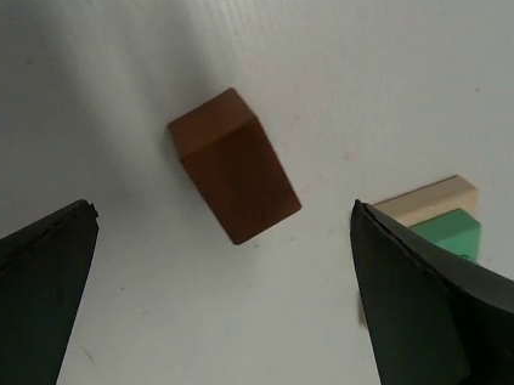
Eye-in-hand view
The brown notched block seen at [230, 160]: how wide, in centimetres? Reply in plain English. A gripper closing on the brown notched block seen at [230, 160] needs an opening of about 2.9cm.
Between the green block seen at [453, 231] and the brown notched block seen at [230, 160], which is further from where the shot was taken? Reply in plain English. Of the brown notched block seen at [230, 160] and the green block seen at [453, 231], the one with the larger depth is the green block.
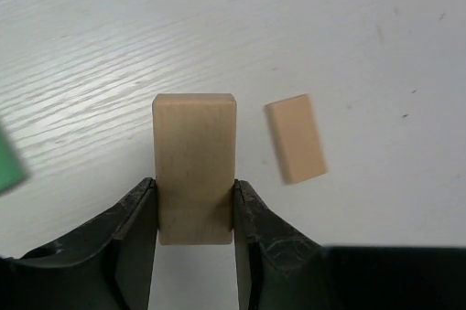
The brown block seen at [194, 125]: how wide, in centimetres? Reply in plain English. A gripper closing on the brown block seen at [194, 125] needs an opening of about 2.9cm.
